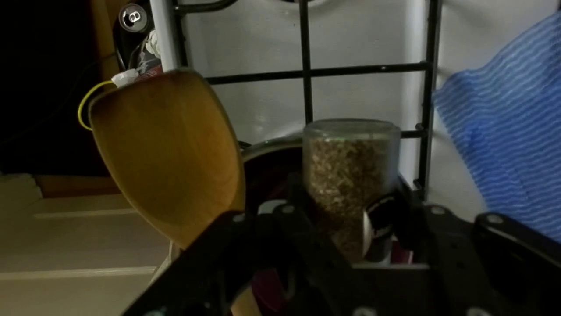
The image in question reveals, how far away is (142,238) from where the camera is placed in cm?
106.1

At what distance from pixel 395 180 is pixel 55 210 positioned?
153.1 cm

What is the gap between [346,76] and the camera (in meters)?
0.319

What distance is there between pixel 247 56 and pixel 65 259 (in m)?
0.989

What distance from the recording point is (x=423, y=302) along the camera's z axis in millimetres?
83

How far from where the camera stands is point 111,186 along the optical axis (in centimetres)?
141.4

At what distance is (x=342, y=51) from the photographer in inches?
12.29

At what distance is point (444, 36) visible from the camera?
284 mm

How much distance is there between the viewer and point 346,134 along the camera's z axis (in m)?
0.133

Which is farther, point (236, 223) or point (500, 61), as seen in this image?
point (500, 61)

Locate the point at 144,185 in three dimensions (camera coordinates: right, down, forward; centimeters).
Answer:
(-7.6, 1.4, 17.8)

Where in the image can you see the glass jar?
(346, 170)

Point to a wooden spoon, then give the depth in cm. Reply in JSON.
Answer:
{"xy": [171, 153], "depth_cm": 17.8}

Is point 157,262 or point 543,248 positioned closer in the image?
point 543,248

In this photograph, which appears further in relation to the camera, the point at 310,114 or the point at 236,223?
the point at 310,114

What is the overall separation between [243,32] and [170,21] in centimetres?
6.6

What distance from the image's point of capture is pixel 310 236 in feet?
0.330

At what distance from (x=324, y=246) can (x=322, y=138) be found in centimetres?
5.4

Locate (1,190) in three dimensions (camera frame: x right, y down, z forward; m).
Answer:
(-1.110, 0.123, 1.274)
